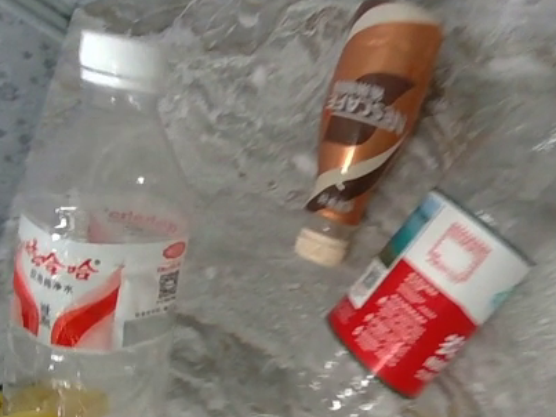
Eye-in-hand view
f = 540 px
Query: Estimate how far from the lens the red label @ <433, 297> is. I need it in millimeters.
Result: 248 mm
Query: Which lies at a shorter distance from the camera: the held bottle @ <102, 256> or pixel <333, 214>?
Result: The held bottle @ <102, 256>
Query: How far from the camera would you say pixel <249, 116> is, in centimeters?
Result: 45.7 cm
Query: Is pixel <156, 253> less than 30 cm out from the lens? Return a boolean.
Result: True
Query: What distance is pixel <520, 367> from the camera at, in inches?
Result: 10.4 in
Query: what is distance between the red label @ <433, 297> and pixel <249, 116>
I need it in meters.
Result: 0.260 m
